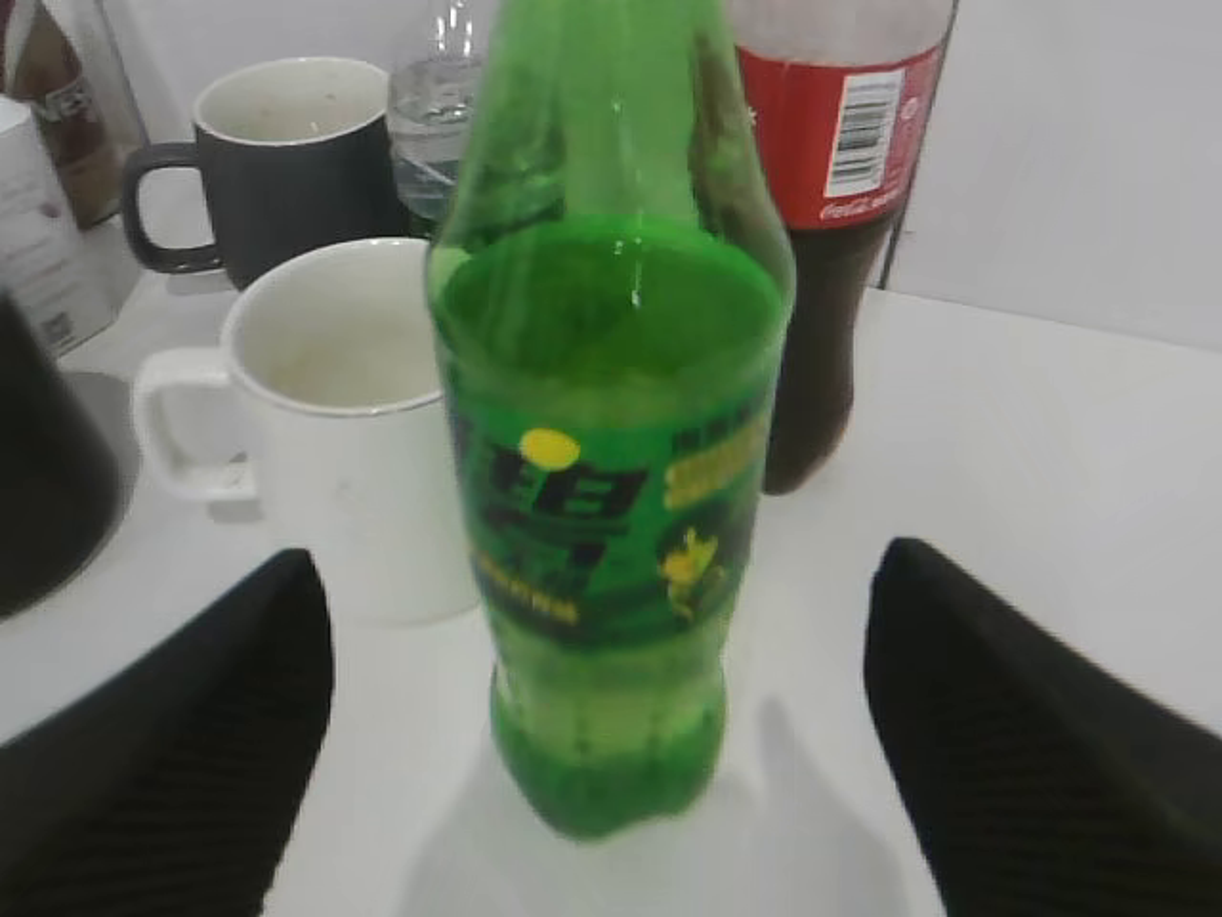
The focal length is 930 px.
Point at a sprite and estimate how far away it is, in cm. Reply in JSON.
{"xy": [613, 262], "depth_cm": 13.6}
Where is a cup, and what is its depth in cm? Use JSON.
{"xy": [291, 151], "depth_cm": 35.7}
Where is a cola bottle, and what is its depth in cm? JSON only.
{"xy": [837, 71], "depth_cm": 23.9}
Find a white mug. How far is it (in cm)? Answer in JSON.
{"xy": [325, 354], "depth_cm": 30.4}
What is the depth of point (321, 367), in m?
0.304
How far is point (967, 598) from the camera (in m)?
0.102
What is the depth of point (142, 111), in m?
0.522
